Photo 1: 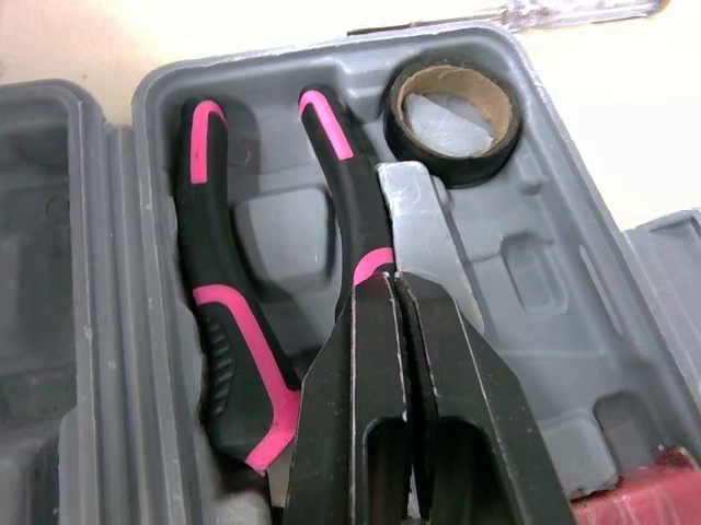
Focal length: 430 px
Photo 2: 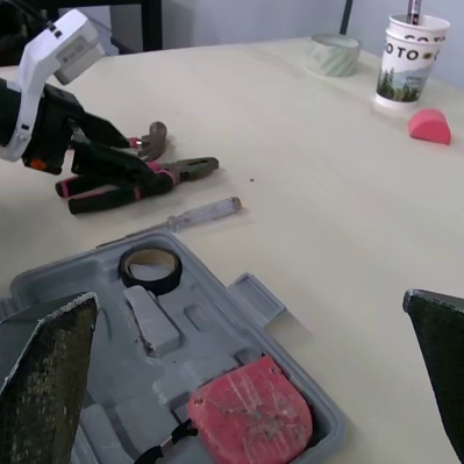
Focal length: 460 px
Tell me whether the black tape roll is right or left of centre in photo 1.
right

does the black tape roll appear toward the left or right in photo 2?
left

